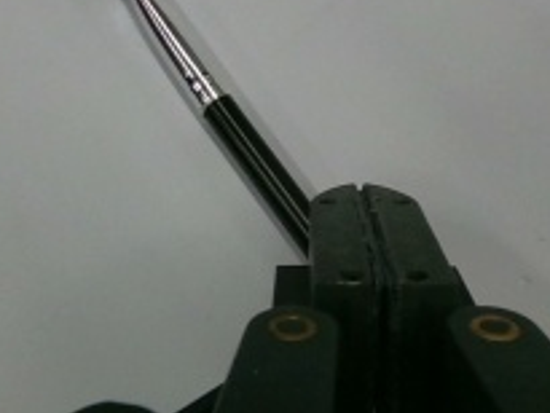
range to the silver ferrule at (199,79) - 13.4 cm
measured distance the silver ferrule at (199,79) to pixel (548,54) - 8.2 cm
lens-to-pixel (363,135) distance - 12.8 cm
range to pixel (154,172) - 12.7 cm
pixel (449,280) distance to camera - 7.5 cm
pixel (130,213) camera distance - 12.4 cm
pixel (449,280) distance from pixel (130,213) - 7.3 cm
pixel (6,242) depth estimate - 12.3 cm
